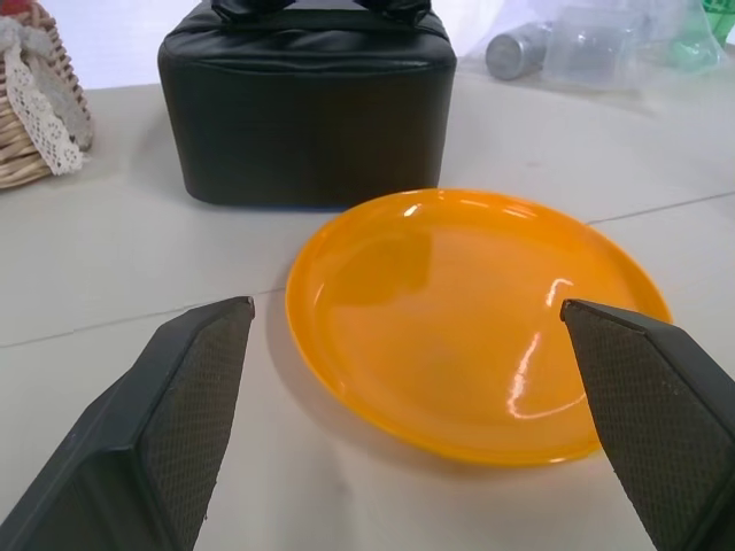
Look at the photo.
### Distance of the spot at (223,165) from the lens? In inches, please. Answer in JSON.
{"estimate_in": 12.4}

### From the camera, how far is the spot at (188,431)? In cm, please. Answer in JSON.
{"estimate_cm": 6.8}

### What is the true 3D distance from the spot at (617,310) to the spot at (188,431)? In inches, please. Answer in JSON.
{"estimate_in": 3.2}

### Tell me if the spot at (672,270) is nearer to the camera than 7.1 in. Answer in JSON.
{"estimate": false}

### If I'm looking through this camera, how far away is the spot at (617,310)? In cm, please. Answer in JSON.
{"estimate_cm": 9.0}

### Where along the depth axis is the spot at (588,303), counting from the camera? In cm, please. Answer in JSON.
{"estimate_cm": 9.7}

